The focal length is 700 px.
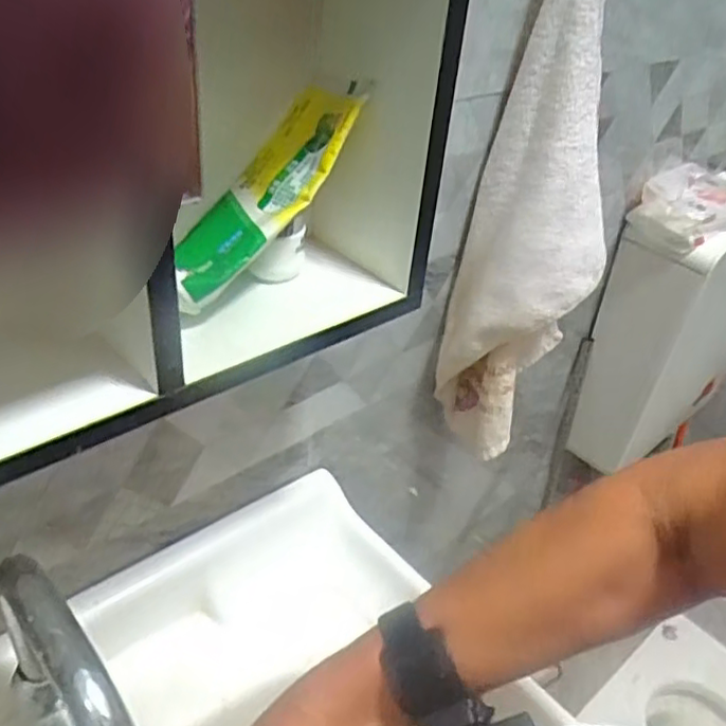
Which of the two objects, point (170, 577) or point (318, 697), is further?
point (170, 577)

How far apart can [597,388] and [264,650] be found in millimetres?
652

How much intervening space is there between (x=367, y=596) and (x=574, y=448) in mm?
596

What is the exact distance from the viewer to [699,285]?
895mm

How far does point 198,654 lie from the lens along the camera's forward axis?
611 millimetres

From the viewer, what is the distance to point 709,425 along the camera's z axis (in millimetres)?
1471

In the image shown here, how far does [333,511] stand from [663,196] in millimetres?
565

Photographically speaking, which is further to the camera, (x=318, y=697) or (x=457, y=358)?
(x=457, y=358)

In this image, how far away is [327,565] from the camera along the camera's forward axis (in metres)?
0.646

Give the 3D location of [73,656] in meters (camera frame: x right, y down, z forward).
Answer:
(-0.140, 0.142, 0.340)

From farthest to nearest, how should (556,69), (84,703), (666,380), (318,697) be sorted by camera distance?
(666,380)
(556,69)
(318,697)
(84,703)

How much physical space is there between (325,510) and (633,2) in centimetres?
54.9

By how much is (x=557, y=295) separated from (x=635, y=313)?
35.7 centimetres

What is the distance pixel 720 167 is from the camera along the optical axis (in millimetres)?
1056

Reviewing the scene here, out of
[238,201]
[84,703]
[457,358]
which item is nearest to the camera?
[84,703]

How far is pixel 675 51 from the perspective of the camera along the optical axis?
828mm

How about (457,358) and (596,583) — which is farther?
(457,358)

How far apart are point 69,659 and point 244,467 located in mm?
302

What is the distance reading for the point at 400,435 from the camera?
798mm

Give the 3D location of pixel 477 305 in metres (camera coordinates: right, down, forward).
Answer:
(0.110, -0.055, 0.672)

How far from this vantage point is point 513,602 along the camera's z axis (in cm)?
36.0

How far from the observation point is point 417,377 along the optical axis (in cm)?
76.0

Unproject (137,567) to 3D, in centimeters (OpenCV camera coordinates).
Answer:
(-18.9, 17.1, 58.6)
